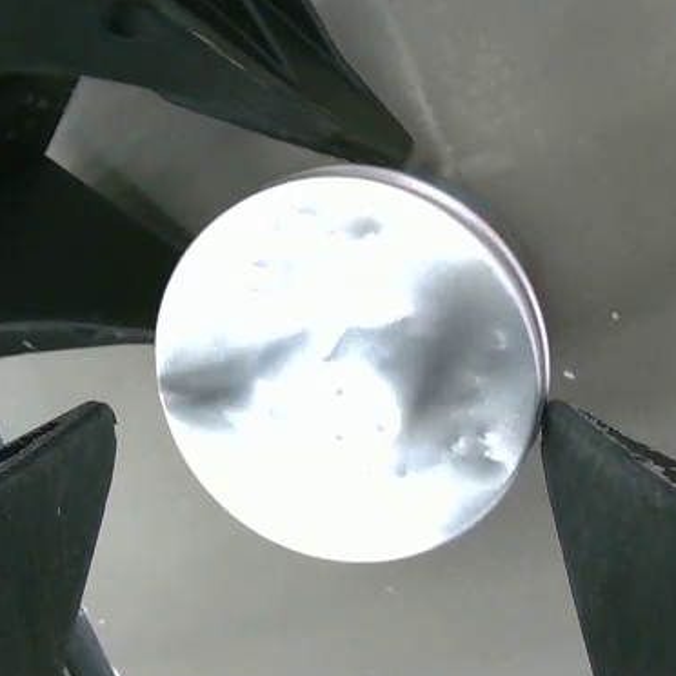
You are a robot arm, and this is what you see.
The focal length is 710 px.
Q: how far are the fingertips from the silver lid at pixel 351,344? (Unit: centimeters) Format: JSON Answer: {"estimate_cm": 1.8}
